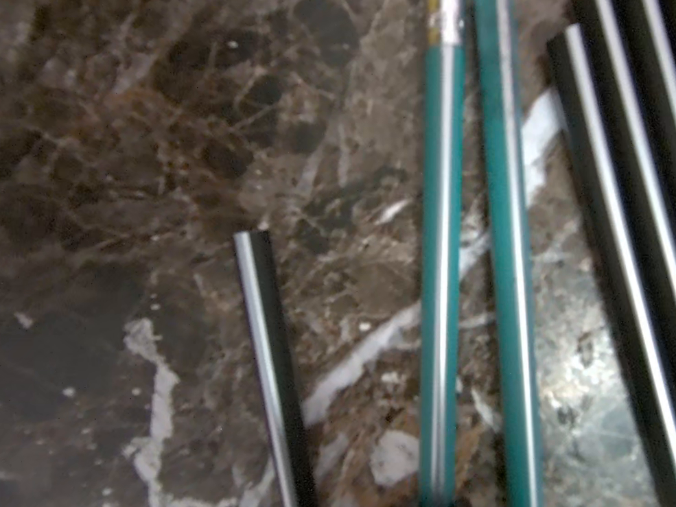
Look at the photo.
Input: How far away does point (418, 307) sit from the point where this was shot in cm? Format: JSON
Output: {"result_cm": 9.0}
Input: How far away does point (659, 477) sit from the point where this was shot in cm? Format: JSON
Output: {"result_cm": 8.2}
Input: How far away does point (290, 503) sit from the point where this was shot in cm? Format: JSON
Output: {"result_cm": 9.6}
